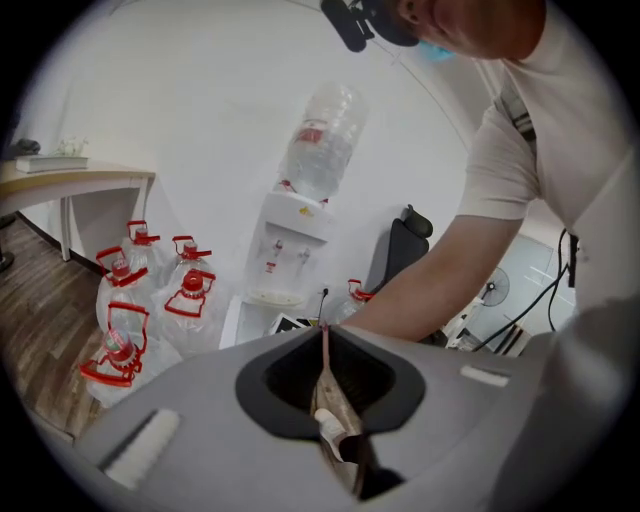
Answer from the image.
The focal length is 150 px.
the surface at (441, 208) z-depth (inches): 46.0
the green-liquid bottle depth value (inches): Not found.
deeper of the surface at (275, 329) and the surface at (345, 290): surface at (345, 290)
